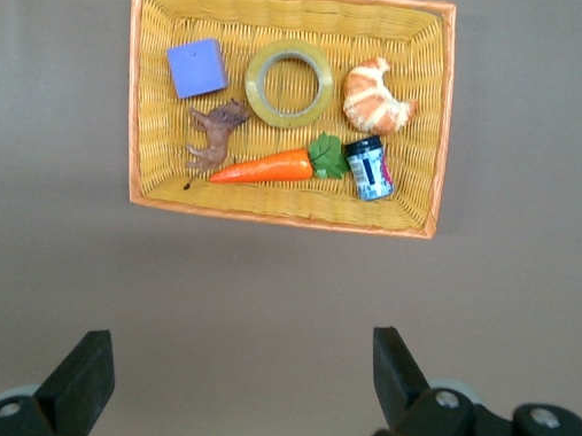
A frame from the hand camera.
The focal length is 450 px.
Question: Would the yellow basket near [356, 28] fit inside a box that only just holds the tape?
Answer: no

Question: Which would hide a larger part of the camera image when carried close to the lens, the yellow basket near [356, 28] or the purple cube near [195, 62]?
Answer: the yellow basket

